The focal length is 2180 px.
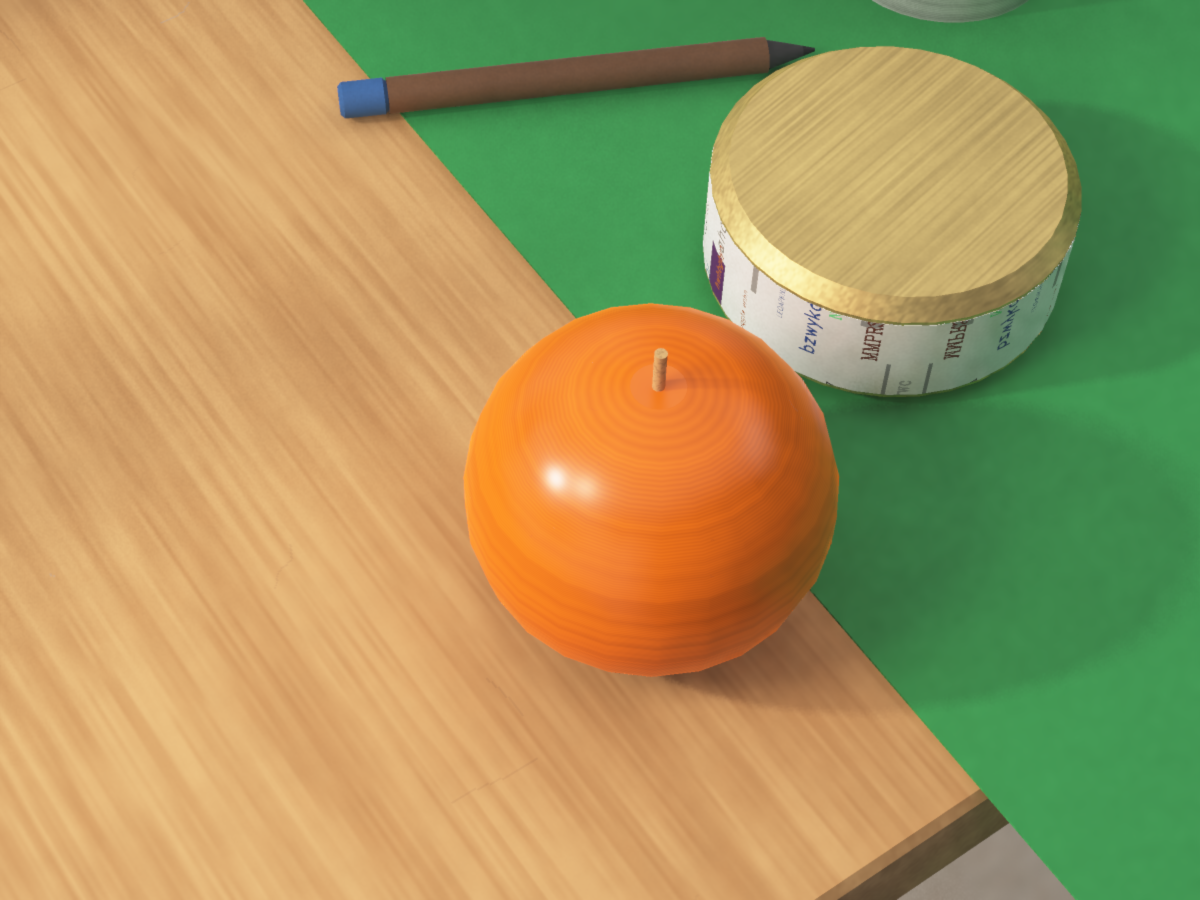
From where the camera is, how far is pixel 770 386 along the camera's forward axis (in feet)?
1.383

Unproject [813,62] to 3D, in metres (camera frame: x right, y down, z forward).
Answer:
(0.050, -0.091, 0.514)

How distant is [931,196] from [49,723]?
22.3 cm

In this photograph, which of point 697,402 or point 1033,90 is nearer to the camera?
point 697,402

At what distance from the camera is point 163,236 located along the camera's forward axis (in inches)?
20.68

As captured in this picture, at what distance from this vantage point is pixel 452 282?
519 millimetres

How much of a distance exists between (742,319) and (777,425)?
3.47 inches

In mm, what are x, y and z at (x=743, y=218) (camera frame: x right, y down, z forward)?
(32, -52, 486)

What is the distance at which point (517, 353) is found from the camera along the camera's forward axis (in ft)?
1.663

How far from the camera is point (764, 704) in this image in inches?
17.91

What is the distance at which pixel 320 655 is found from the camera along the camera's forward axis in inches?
18.08

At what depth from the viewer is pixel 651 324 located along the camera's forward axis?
0.426 m

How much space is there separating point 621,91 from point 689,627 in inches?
7.41

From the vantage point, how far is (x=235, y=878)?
1.409 feet

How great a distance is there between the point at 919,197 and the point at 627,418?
0.116 meters

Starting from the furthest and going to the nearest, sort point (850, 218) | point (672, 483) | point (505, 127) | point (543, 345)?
1. point (505, 127)
2. point (850, 218)
3. point (543, 345)
4. point (672, 483)

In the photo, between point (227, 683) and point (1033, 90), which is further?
point (1033, 90)
